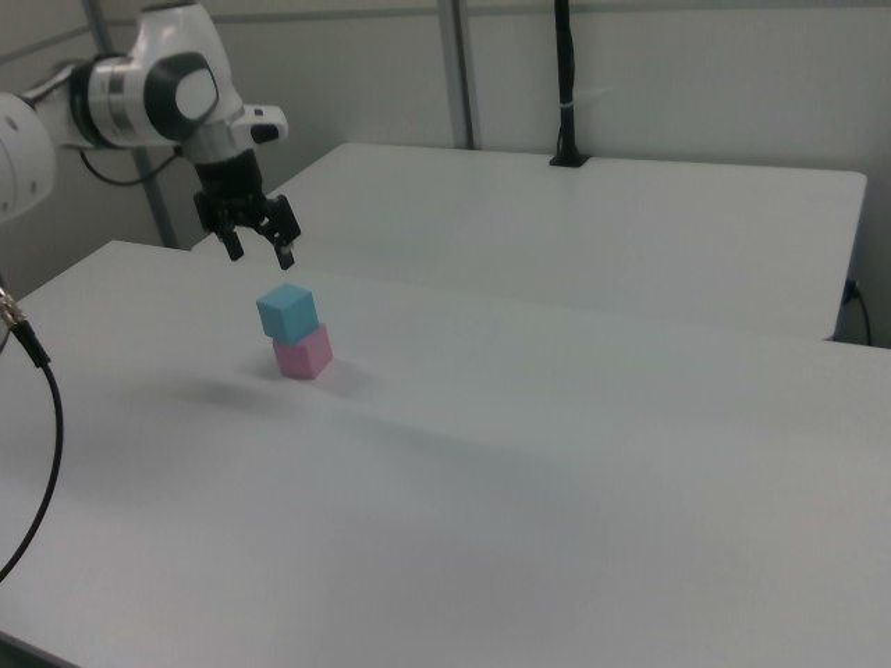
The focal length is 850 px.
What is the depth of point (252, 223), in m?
1.083
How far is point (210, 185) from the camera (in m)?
1.047
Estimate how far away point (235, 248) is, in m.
1.165
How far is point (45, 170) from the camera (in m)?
0.729
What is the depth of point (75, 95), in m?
0.905
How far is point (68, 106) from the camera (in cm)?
90.9
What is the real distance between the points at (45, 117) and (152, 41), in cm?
13.8
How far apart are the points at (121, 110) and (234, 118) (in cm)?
14.9
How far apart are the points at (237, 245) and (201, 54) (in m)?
0.291
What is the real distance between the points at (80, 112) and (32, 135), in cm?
21.0
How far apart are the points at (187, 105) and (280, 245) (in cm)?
24.0
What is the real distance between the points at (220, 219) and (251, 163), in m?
0.100
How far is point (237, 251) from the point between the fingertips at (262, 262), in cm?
4.5
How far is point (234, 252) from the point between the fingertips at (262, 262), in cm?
4.5
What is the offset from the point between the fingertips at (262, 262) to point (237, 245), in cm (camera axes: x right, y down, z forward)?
-3.8, -2.4, 1.5
